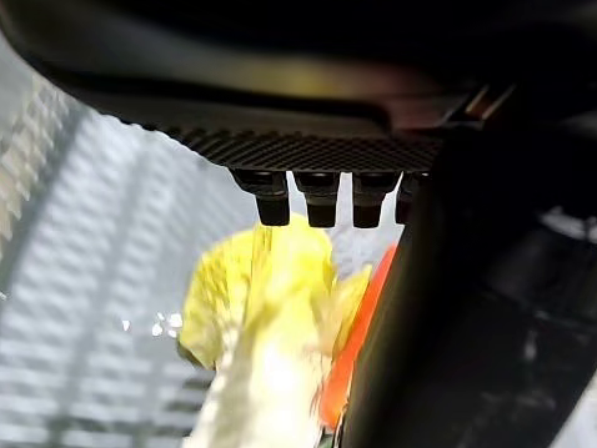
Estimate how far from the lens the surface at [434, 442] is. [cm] Roughly 6.7 centimeters from the viewpoint.
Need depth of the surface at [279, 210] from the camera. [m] Close to 0.162 meters.
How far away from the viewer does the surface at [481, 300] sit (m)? It's roughly 0.051 meters from the lens.
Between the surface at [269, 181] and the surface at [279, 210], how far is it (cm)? Roughly 2.2 centimeters.
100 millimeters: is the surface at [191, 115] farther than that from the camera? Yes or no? No
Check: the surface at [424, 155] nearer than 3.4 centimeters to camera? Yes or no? No
